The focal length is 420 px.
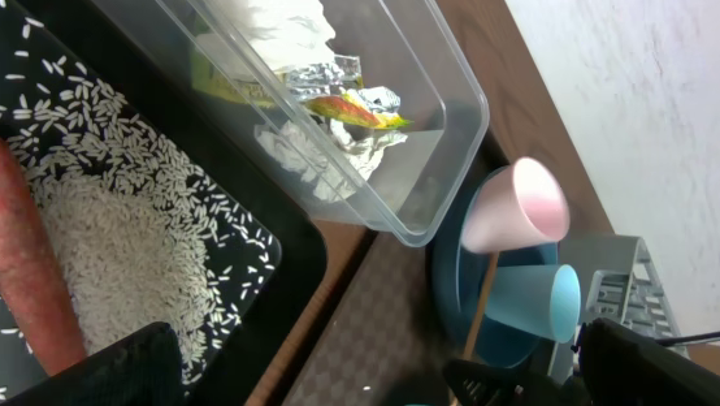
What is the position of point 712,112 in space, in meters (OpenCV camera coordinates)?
(0.443, -0.113, 0.505)

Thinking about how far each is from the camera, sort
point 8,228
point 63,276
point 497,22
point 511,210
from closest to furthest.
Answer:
point 8,228
point 63,276
point 511,210
point 497,22

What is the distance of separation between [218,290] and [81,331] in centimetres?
7.5

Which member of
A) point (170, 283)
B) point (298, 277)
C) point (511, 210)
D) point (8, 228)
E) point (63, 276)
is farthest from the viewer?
point (511, 210)

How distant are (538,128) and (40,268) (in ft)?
1.83

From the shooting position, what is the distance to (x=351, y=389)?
0.34 m

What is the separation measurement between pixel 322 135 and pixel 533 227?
227 millimetres

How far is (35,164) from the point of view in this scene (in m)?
0.21

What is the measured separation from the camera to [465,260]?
435 millimetres

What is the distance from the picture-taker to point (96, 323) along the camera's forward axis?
22.2 cm

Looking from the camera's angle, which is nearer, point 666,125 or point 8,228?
point 8,228

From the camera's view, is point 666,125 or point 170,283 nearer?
point 170,283

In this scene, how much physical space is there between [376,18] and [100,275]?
22.9cm

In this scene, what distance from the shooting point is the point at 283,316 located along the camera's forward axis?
0.28 metres

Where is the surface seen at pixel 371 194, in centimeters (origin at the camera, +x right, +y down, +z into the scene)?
(0.6, -0.5, 22.6)

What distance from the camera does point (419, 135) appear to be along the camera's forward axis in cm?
32.8

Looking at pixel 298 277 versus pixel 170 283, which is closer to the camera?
pixel 170 283

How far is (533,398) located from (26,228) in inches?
11.85

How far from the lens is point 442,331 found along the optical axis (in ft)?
1.38

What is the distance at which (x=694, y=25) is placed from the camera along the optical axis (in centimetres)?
43.7

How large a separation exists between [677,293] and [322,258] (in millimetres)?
897

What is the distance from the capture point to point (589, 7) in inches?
18.62

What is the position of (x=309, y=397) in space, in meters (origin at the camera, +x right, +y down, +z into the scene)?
(-0.037, 0.143, 0.315)
